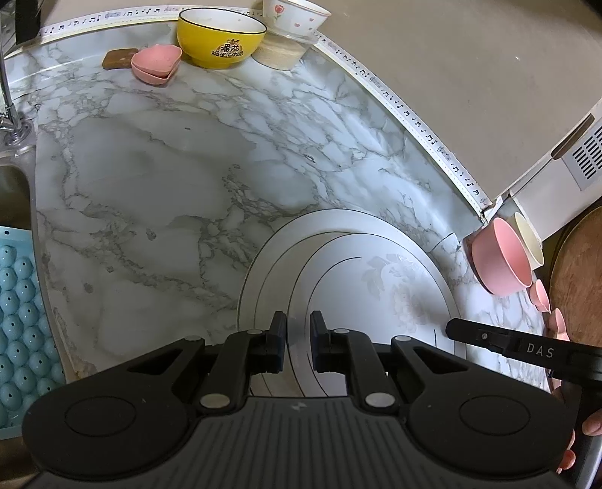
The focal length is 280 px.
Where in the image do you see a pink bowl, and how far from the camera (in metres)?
(500, 259), 0.293 metres

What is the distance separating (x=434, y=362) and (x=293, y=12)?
442 mm

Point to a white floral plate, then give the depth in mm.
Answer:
(376,285), 209 mm

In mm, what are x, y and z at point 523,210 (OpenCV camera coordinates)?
(466, -81, 439)

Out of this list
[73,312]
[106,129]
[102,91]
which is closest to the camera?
[73,312]

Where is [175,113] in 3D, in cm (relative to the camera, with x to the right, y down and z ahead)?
(-13.5, -14.9, 26.2)

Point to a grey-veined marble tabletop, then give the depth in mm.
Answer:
(169, 169), 225 mm

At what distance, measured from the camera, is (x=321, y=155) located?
31.7cm

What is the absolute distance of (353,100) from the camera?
1.298 ft

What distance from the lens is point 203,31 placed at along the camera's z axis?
0.838ft

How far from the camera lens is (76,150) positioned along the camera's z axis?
0.19 metres

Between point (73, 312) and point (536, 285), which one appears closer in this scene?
point (73, 312)

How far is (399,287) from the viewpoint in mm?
216

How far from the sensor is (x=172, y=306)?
175 millimetres

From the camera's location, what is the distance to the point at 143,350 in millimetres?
152

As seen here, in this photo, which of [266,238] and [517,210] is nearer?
[266,238]

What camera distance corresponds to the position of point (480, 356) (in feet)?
0.88

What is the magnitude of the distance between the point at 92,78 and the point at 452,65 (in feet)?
1.55

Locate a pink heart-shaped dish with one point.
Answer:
[154,65]

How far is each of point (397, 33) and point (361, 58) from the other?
79 millimetres

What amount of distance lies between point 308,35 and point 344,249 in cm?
37.1

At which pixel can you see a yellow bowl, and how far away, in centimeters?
(222, 38), 26.7 centimeters

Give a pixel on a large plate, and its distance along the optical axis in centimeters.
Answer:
(285,240), 18.7 centimeters
